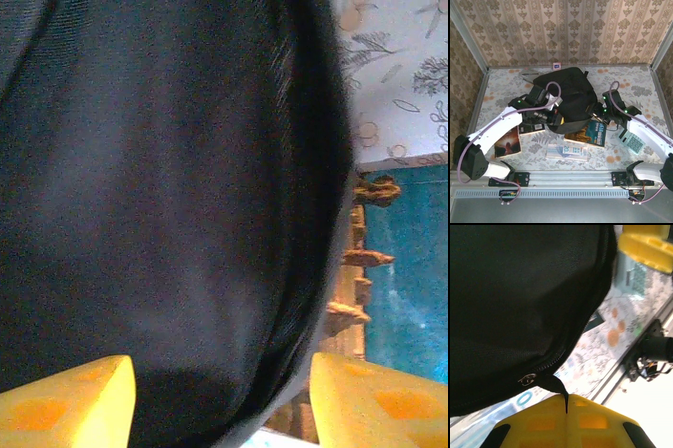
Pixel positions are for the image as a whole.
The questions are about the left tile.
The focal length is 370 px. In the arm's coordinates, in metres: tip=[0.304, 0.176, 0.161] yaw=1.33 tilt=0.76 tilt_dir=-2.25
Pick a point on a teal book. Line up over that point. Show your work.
Teal book: at (444, 277)
Spot straight below the gripper: (389, 264)
Error right in the picture: about 0.026 m
Error up in the picture: about -0.003 m
Picture right, in the arm's axes = (cos(yaw), sin(yaw)) = (cos(1.33), sin(1.33)) = (0.238, 0.971)
Picture up, in the arm's axes = (-sin(yaw), cos(yaw)) = (-0.971, 0.238)
Move = error right * picture right + error up * picture up = 0.026 * (0.238, 0.971) + (-0.003) * (-0.971, 0.238) = (0.009, 0.025) m
New position = tip + move = (0.304, 0.176) + (0.009, 0.025) = (0.313, 0.201) m
Distance to move = sqrt(0.009^2 + 0.025^2) = 0.027 m
Lined up before the move (within 0.02 m)? 0.027 >= 0.02, so no
